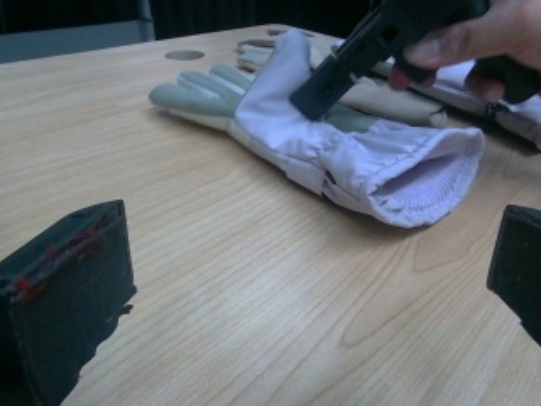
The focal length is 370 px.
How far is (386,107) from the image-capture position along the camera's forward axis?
1.067 ft

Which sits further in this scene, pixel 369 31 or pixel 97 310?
pixel 369 31

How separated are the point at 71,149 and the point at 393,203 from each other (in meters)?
0.220

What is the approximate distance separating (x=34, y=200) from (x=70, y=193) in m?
0.019

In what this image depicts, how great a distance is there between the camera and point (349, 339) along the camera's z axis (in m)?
0.147

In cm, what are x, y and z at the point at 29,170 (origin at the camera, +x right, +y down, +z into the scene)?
(-15.6, -2.1, 23.9)

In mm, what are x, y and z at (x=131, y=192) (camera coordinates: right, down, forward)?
(-84, -7, 222)

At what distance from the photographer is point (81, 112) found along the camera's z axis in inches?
12.40

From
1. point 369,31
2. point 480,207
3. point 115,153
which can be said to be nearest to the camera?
point 369,31

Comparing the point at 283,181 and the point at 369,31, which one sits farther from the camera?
the point at 283,181

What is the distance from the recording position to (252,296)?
0.162m

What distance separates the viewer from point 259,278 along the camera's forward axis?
0.561ft

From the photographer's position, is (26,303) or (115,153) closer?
(26,303)

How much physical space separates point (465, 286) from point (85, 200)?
20.8cm

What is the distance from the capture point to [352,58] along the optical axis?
0.215 m

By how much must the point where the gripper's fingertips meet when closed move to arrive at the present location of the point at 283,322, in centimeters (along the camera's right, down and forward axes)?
(-0.6, 4.2, 3.9)

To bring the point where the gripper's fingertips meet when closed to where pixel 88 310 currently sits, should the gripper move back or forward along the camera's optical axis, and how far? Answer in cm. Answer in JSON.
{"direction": "back", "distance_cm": 4.2}

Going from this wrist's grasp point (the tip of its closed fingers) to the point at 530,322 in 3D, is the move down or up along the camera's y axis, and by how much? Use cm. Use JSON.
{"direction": "down", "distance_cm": 1.7}

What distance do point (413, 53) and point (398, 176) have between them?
70mm

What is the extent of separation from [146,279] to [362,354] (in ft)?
0.325

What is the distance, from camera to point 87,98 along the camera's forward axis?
0.339 m

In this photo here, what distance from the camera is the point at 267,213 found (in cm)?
21.0

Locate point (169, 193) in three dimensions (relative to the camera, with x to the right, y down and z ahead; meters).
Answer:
(-0.061, -0.006, 0.223)

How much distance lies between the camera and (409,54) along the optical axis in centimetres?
20.5

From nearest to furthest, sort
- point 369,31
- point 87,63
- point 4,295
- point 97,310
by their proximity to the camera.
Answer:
point 4,295
point 97,310
point 369,31
point 87,63

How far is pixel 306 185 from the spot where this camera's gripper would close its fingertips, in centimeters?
11.0

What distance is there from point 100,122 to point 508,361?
30.8cm
